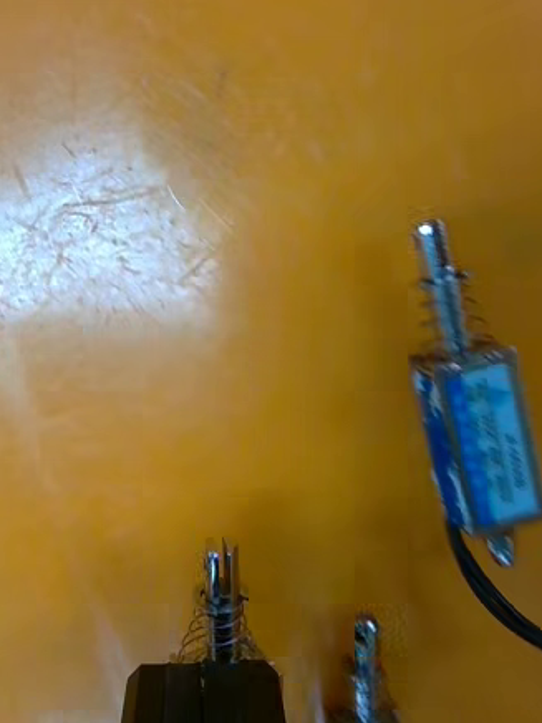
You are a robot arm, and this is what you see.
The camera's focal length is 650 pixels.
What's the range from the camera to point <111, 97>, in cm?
11.3
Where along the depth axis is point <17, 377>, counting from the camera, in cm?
12.0
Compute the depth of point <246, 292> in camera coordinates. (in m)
0.120
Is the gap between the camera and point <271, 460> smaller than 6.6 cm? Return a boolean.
false
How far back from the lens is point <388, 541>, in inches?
5.0
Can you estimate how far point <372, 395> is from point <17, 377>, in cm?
6.7
